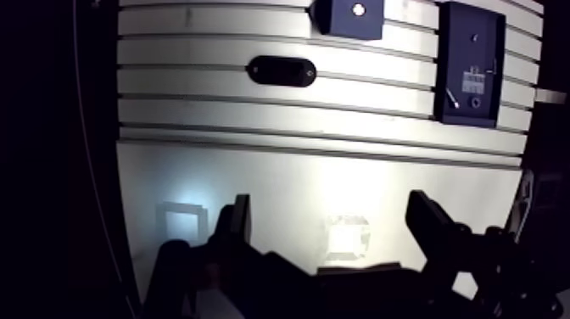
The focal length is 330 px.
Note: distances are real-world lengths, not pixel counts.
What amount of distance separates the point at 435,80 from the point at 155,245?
59.1 centimetres

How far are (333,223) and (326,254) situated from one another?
68mm

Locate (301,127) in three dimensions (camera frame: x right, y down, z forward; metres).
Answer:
(0.047, -0.056, 0.522)

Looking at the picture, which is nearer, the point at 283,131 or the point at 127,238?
the point at 283,131

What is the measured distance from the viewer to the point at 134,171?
53.0 cm

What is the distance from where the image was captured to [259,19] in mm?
464

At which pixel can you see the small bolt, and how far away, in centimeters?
(455, 102), 48.4 centimeters

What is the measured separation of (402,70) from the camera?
1.605 ft

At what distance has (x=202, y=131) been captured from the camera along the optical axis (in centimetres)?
52.5

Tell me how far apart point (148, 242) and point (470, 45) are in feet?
2.273

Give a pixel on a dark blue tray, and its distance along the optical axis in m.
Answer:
(469, 35), 0.458 m

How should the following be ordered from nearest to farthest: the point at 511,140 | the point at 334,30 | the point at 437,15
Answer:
the point at 334,30
the point at 437,15
the point at 511,140

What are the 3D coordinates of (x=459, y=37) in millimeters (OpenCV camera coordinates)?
(319, -214, 460)

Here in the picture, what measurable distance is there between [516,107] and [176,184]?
669mm

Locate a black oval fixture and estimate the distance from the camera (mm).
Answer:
[281, 70], 477 mm

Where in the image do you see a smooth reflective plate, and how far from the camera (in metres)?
(254,182), 0.541 metres

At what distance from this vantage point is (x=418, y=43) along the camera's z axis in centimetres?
47.3

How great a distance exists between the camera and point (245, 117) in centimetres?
51.7

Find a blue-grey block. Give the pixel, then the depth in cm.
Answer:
(339, 22), 40.1 cm

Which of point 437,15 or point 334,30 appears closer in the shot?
point 334,30

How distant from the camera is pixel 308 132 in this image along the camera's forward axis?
1.738 feet

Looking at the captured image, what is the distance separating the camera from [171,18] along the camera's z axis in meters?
0.461

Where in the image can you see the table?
(254, 119)
